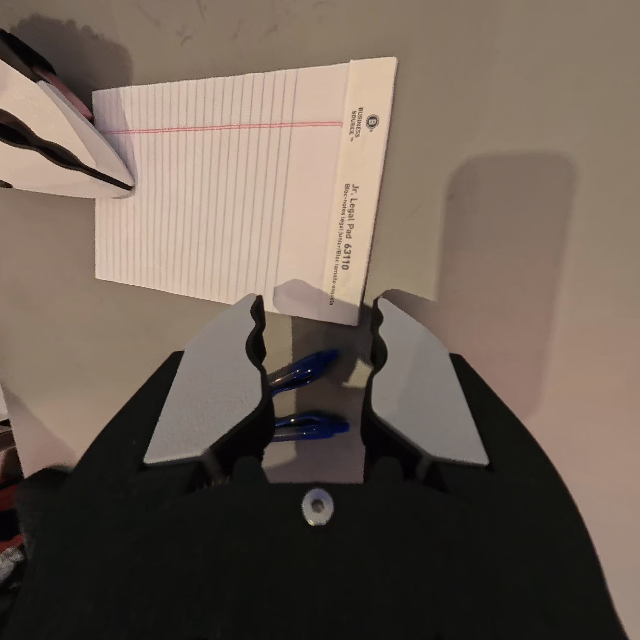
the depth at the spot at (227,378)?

3 inches

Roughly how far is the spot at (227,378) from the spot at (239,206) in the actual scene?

5 inches

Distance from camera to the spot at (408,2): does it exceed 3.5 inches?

yes

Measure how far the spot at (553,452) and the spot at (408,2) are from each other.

9 inches

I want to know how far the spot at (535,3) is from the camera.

4 inches

